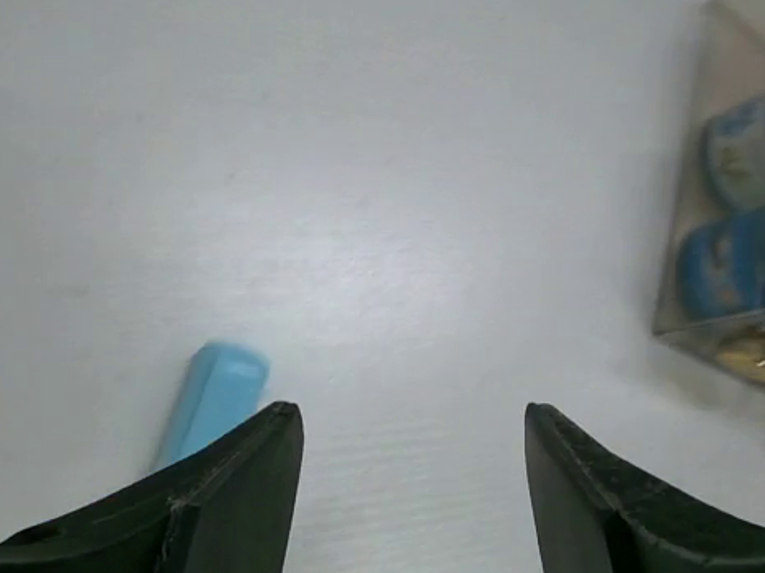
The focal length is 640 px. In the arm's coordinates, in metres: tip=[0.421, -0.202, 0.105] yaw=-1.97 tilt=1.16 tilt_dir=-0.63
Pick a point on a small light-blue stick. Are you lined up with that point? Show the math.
Small light-blue stick: at (214, 400)
Where the gripper would land, going straight down: (303, 439)
Offset right in the image ≈ -0.034 m
Offset up in the image ≈ 0.011 m
Image right, in the arm's axes = (cos(yaw), sin(yaw)) = (cos(-1.97), sin(-1.97)) = (-0.389, -0.921)
Image up, in the arm's axes = (-sin(yaw), cos(yaw)) = (0.921, -0.389)
Move = offset right · image right + offset up · image up = -0.034 · (-0.389, -0.921) + 0.011 · (0.921, -0.389) = (0.023, 0.027) m
New position = tip + move = (0.421, -0.202) + (0.023, 0.027) = (0.444, -0.175) m
Distance to move = √(0.023² + 0.027²) = 0.035 m
Lined up (within 0.02 m)? 0.035 ≥ 0.02, so no
